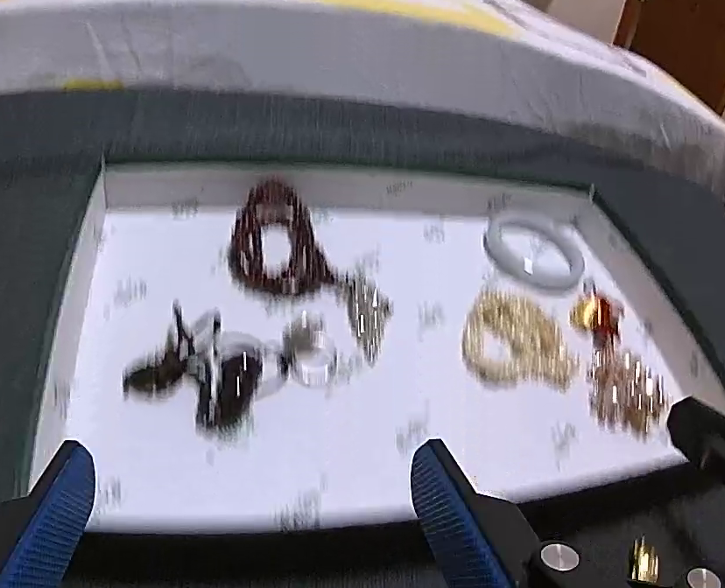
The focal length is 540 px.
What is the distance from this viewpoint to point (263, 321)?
248mm

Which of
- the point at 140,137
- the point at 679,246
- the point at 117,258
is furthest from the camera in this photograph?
the point at 679,246

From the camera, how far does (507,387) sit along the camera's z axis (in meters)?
0.25

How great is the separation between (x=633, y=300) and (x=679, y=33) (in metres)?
2.31

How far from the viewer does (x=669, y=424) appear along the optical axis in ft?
0.53

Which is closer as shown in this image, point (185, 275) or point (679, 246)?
point (185, 275)

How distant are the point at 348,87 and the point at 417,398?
1.221ft

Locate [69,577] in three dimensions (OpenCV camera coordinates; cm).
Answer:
(-9.4, 9.6, 14.3)

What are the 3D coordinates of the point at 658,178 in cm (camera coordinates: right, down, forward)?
(36.3, -13.8, 57.0)

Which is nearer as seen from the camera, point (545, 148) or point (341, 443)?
point (341, 443)

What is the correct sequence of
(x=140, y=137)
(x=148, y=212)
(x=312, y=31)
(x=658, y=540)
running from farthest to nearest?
(x=312, y=31), (x=140, y=137), (x=148, y=212), (x=658, y=540)

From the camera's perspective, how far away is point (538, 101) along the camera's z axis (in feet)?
1.78

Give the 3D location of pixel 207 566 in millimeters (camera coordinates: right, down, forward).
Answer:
(-49, 92, 160)

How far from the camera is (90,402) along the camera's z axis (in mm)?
193

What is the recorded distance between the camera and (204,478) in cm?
18.3

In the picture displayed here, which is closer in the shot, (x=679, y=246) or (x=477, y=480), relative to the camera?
(x=477, y=480)

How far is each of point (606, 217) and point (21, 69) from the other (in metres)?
0.55

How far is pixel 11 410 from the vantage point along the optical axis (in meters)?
0.18

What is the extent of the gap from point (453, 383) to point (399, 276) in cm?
7.3

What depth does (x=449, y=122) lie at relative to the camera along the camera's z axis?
50.4 cm

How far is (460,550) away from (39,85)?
21.92 inches

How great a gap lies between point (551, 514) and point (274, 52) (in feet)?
1.51

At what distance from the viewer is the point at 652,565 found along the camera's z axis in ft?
0.62
